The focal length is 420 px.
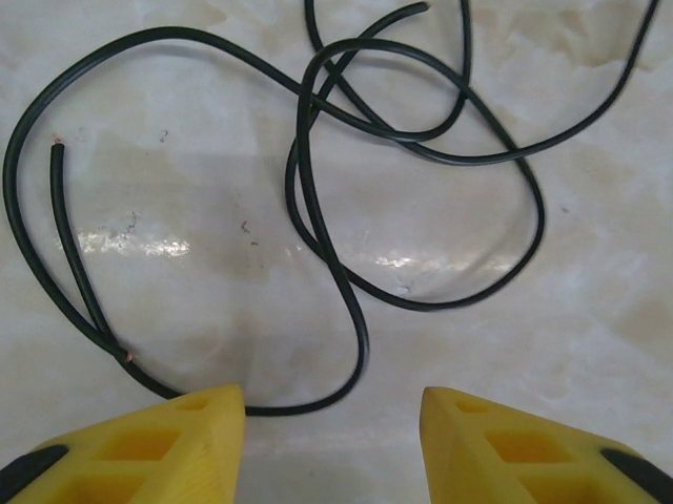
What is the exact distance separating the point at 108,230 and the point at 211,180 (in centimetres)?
3.4

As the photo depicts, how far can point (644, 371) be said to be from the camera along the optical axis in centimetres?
16.7

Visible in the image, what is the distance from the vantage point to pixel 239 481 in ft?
0.442

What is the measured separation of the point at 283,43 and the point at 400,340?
10.6 cm

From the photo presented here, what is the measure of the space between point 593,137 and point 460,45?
6.4 centimetres

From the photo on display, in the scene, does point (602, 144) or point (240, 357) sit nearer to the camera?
point (240, 357)

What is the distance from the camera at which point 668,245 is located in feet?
0.549

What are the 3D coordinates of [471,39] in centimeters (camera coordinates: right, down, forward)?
(5.0, -7.6, 14.4)

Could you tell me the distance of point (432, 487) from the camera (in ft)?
0.282

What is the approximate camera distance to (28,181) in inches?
4.68

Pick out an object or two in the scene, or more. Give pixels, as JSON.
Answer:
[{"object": "black cable", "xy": [364, 341]}]

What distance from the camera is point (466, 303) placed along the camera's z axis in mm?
147

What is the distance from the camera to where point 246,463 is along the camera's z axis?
0.446ft

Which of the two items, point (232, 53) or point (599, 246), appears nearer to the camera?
point (232, 53)

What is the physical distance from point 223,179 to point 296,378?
0.069m

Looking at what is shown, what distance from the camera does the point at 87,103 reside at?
0.398 feet

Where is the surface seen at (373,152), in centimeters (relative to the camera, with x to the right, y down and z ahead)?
(1.5, -3.5, 14.0)

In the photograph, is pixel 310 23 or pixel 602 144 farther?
pixel 602 144
